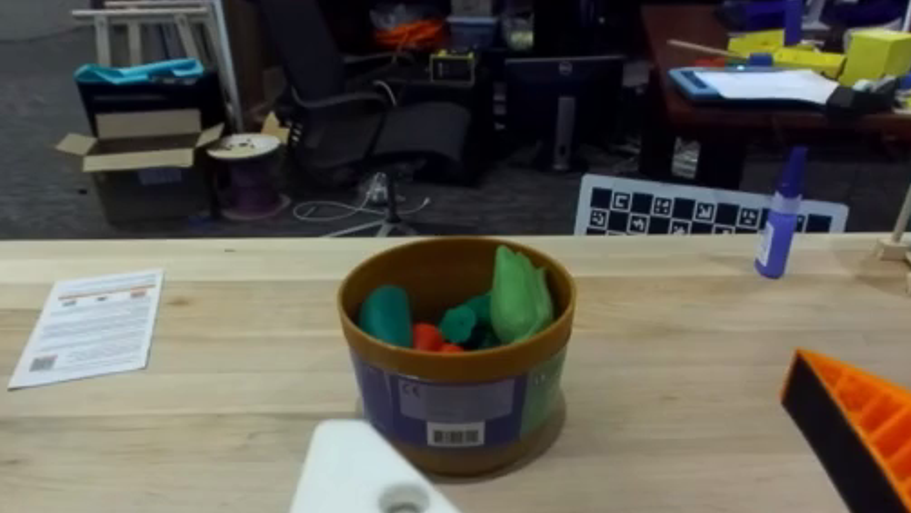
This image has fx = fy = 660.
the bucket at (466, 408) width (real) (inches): 4.8
